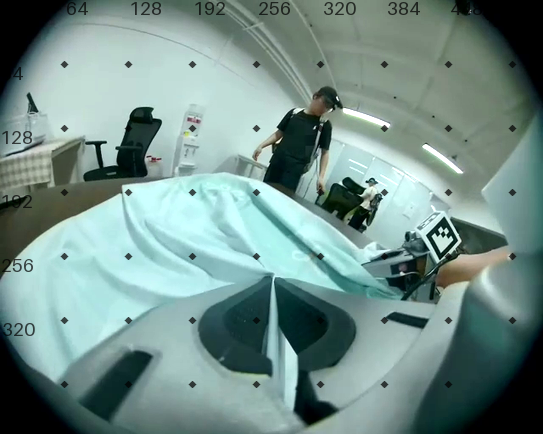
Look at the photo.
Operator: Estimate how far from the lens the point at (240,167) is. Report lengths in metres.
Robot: approximately 2.75 meters
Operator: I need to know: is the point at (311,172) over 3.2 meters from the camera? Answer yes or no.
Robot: yes
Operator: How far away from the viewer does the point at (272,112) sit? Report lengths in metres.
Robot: approximately 2.52 meters
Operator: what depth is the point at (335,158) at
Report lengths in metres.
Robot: approximately 3.83 meters
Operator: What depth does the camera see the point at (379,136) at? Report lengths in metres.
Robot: approximately 2.94 meters
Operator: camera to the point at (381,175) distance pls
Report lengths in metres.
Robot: approximately 3.17 meters
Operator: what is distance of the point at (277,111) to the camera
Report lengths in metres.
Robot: approximately 2.60 meters
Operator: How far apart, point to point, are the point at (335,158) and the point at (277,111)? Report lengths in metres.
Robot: approximately 2.41 meters
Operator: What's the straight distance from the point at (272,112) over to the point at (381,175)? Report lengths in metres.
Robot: approximately 3.62 meters
